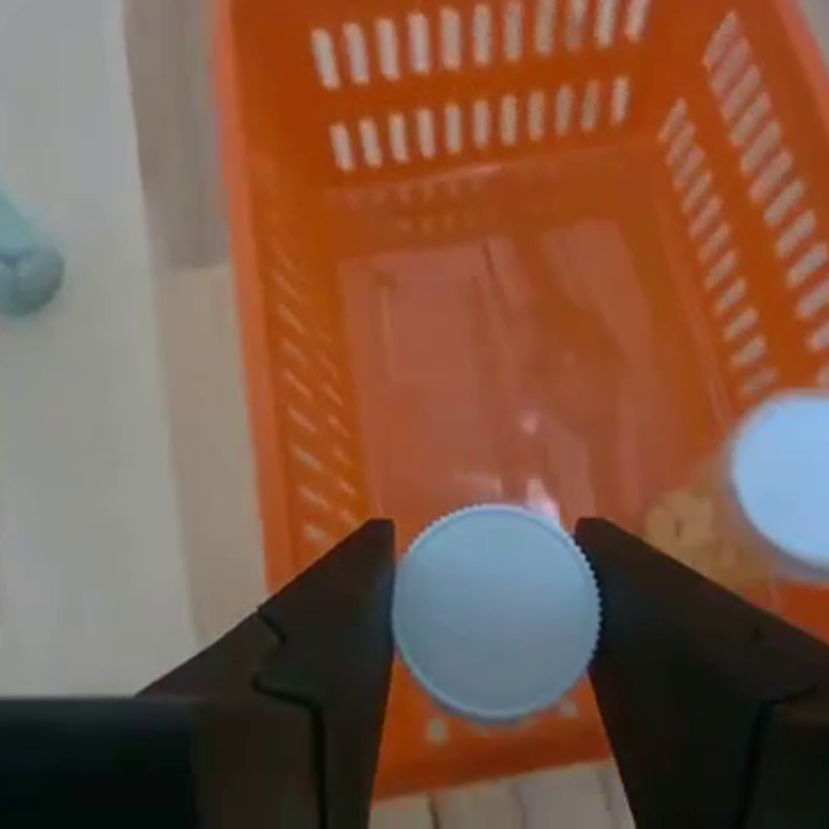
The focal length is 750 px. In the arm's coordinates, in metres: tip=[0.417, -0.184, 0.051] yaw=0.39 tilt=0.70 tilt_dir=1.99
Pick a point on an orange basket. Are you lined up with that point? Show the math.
Orange basket: at (567, 252)
Where the gripper would land, going straight down: (486, 544)
Gap right in the picture ≈ 0.028 m
Gap up in the picture ≈ 0.084 m
Picture right, in the arm's axes = (cos(yaw), sin(yaw)) = (cos(0.39), sin(0.39)) = (0.925, 0.380)
Picture up, in the arm's axes = (-sin(yaw), cos(yaw)) = (-0.380, 0.925)
Move = gap right · picture right + gap up · picture up = 0.028 · (0.925, 0.380) + 0.084 · (-0.380, 0.925) = (-0.006, 0.088) m
New position = tip + move = (0.417, -0.184) + (-0.006, 0.088) = (0.411, -0.096) m
Distance to move = √((-0.006)² + 0.088²) = 0.088 m
Lined up (within 0.02 m)? 0.088 ≥ 0.02, so no
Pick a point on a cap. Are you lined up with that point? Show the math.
Cap: at (496, 602)
Where the gripper would land, going straight down: (486, 544)
Gap right in the picture ≈ 0.000 m
Gap up in the picture ≈ -0.010 m
Picture right, in the arm's axes = (cos(yaw), sin(yaw)) = (cos(0.39), sin(0.39)) = (0.925, 0.380)
Picture up, in the arm's axes = (-sin(yaw), cos(yaw)) = (-0.380, 0.925)
Move = gap right · picture right + gap up · picture up = 0.000 · (0.925, 0.380) + (-0.010) · (-0.380, 0.925) = (0.004, -0.009) m
New position = tip + move = (0.417, -0.184) + (0.004, -0.009) = (0.421, -0.193) m
Distance to move = √(0.004² + (-0.009)²) = 0.010 m
Lined up (within 0.02 m)? 0.010 < 0.02, so yes
